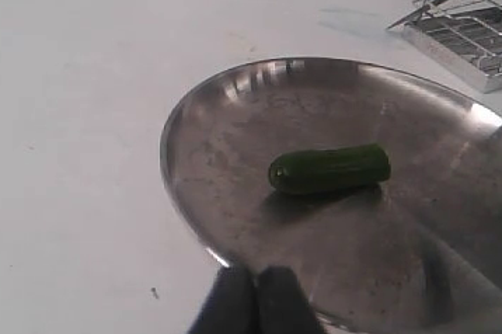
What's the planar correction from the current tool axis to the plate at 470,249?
right: 0.124 metres; down: 0.126 metres
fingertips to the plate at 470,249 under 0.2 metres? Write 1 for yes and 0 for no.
0
